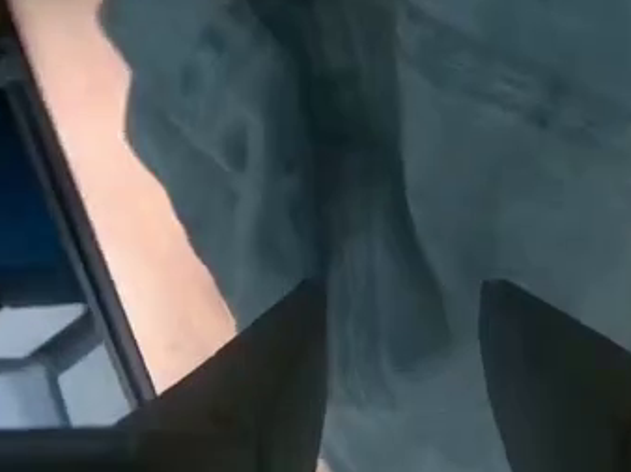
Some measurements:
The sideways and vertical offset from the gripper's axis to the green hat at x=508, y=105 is 1.2in to the right and 0.9in up.
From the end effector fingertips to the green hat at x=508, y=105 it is 2.8in.
